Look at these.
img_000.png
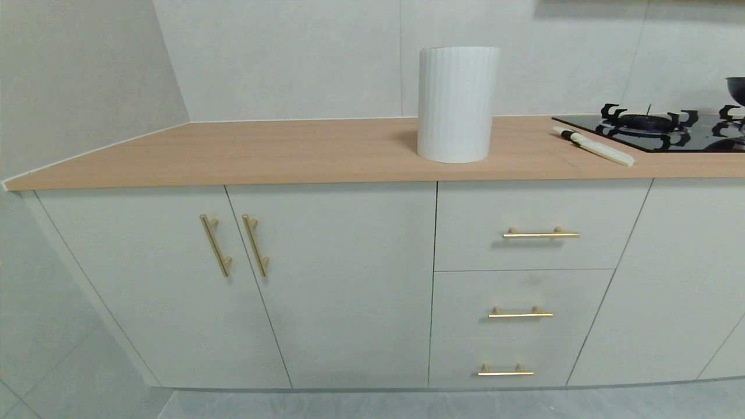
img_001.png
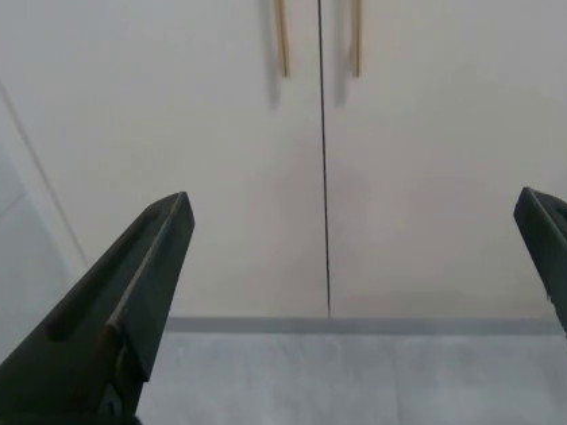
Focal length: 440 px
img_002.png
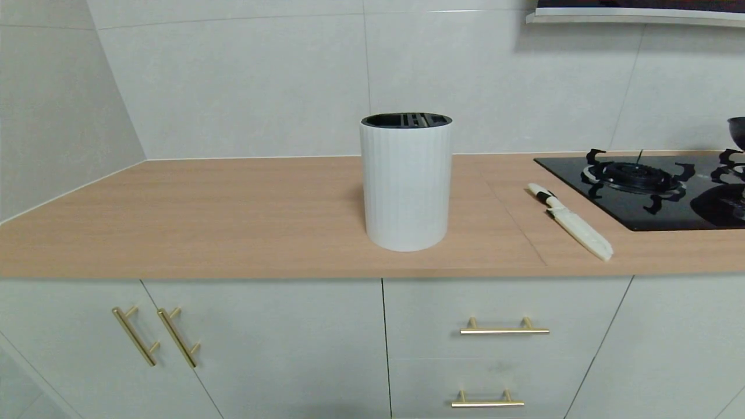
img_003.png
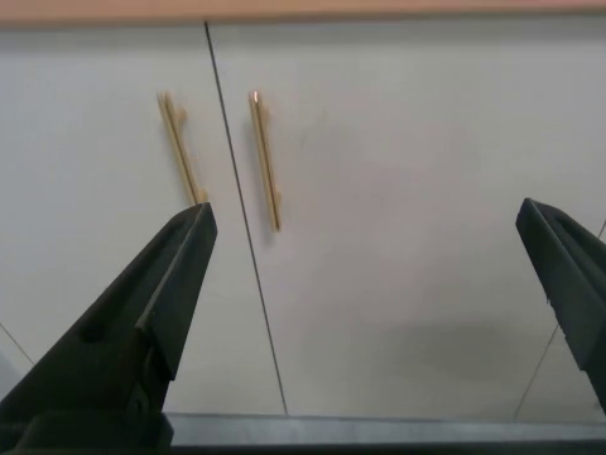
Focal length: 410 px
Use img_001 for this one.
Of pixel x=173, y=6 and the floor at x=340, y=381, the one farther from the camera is the floor at x=340, y=381.
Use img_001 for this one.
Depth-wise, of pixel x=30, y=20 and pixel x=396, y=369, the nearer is pixel x=30, y=20.
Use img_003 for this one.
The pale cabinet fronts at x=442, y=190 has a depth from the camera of 416 millimeters.
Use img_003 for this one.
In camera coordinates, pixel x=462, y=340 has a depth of 578 millimeters.
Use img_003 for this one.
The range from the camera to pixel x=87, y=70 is 368 millimeters.
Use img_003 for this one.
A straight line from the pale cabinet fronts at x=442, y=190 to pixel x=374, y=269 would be 136 millimeters long.
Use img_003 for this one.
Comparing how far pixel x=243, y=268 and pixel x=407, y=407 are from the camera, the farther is pixel x=407, y=407.
